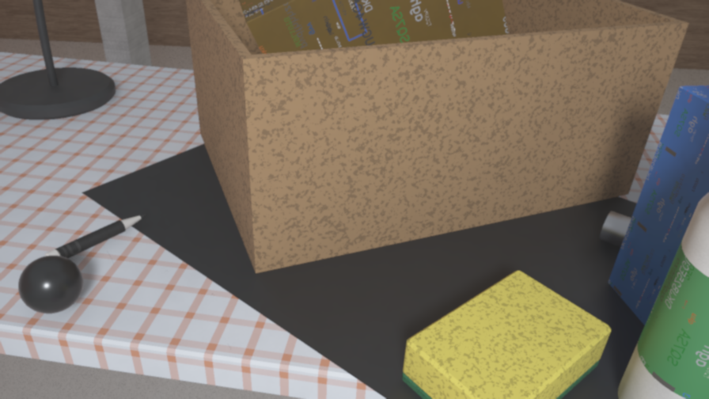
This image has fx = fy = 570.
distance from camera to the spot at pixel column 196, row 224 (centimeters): 49.4
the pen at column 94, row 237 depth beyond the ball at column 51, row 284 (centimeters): 8.1
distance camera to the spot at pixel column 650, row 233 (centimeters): 39.9
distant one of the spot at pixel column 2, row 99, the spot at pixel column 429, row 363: spot at pixel column 2, row 99
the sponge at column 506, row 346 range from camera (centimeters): 34.2
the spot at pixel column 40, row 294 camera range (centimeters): 37.3
